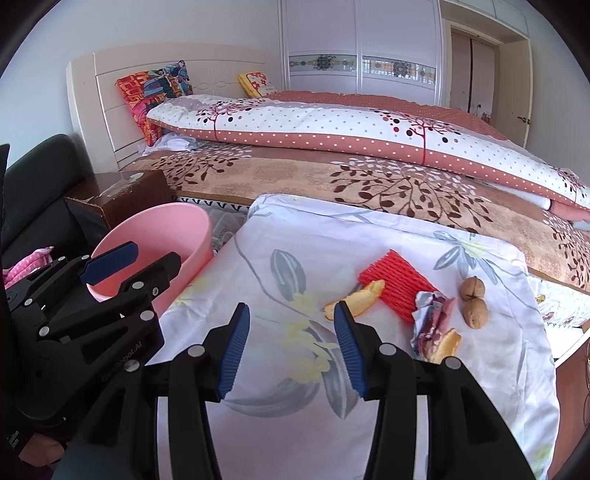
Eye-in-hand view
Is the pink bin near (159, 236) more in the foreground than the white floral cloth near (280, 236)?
No.
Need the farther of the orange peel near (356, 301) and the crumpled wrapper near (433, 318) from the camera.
orange peel
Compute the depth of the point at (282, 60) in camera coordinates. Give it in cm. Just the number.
193.7
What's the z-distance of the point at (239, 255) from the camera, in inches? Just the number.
12.0
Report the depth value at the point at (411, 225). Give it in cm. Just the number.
32.9
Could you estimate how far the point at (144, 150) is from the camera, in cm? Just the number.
82.3
